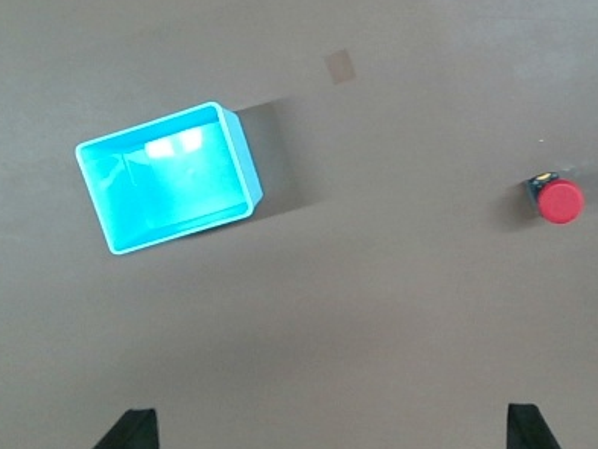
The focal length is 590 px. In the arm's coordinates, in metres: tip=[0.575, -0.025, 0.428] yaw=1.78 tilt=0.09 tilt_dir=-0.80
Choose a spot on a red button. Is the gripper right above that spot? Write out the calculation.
Red button: pixel (559, 198)
Where the gripper would land: (397, 198)
Offset right in the picture ≈ 0.147 m
Offset up in the picture ≈ 0.008 m
Picture right, in the arm's axes = (cos(yaw), sin(yaw)) = (cos(1.78), sin(1.78)) = (-0.208, 0.978)
Picture up, in the arm's axes = (-sin(yaw), cos(yaw)) = (-0.978, -0.208)
Move = offset right × picture right + offset up × picture up = 0.147 × (-0.208, 0.978) + 0.008 × (-0.978, -0.208) = (-0.038, 0.142) m
Goal = tip + move = (0.575, -0.025) + (-0.038, 0.142) = (0.537, 0.117) m
Distance to move = √((-0.038)² + 0.142²) = 0.147 m
Lined up (within 0.02 m)? 0.147 ≥ 0.02, so no
